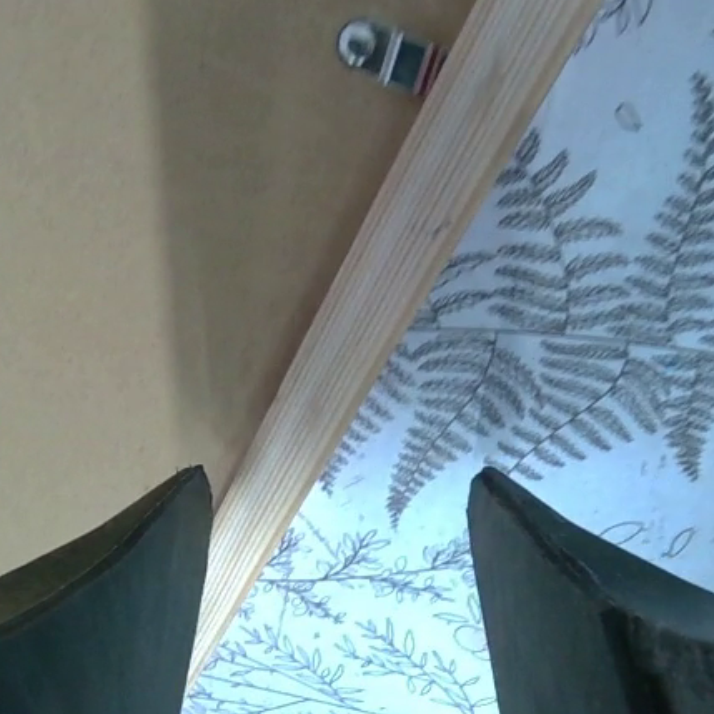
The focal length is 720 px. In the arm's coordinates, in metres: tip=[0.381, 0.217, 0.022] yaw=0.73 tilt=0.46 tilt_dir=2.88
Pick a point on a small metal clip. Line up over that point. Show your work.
Small metal clip: at (400, 60)
Spot straight below the gripper: (359, 437)
Error right in the image ≈ 0.008 m
Error up in the image ≈ 0.078 m
Image right, in the arm's axes = (cos(yaw), sin(yaw)) = (cos(0.73), sin(0.73)) = (0.745, 0.667)
Image up, in the arm's axes = (-sin(yaw), cos(yaw)) = (-0.667, 0.745)
Move = error right * image right + error up * image up = 0.008 * (0.745, 0.667) + 0.078 * (-0.667, 0.745) = (-0.046, 0.063) m
Target = tip + move = (0.381, 0.217) + (-0.046, 0.063) = (0.335, 0.280) m
Distance to move = sqrt((-0.046)^2 + 0.063^2) = 0.078 m
Lined up before moving (within 0.02 m)? 0.078 >= 0.02, so no
